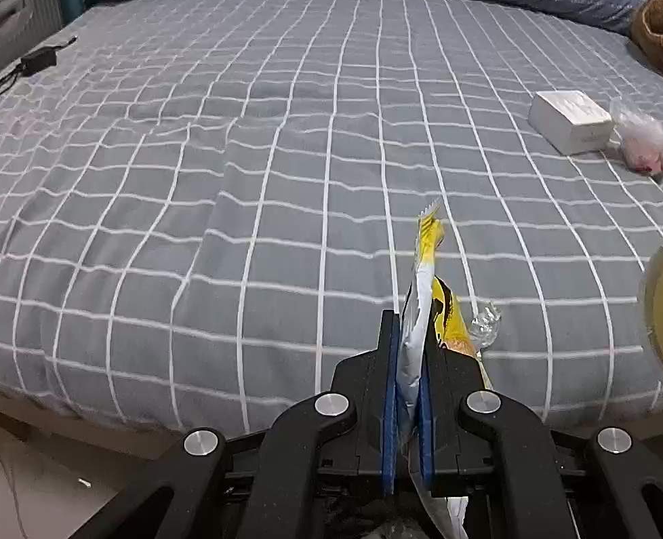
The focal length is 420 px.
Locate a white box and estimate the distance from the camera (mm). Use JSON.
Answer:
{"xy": [571, 118], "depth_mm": 346}

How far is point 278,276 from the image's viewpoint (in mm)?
268

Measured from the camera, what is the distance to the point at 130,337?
0.25 meters

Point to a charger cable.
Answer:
(38, 61)

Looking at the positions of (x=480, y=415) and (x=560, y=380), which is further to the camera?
(x=560, y=380)

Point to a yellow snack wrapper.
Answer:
[420, 299]

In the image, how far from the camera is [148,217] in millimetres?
309

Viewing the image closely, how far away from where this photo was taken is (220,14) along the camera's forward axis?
689 mm

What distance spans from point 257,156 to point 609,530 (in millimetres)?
348

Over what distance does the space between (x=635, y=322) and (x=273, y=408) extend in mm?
252

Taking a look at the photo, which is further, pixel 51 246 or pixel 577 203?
pixel 577 203

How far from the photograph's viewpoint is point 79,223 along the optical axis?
0.30m

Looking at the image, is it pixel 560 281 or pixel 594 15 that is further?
pixel 594 15

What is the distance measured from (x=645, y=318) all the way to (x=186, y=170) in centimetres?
34.6

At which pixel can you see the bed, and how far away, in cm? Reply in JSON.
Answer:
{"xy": [272, 132], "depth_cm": 37.7}

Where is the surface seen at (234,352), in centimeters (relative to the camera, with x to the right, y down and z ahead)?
(-6.0, 5.1, 24.7)

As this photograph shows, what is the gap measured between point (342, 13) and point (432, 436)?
0.80m

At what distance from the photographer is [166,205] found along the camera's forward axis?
319mm

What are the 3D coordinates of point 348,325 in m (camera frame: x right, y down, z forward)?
(0.010, 0.034, 0.252)

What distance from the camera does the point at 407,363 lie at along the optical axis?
0.322 ft

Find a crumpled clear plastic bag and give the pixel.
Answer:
(642, 136)

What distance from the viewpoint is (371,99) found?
0.43 meters
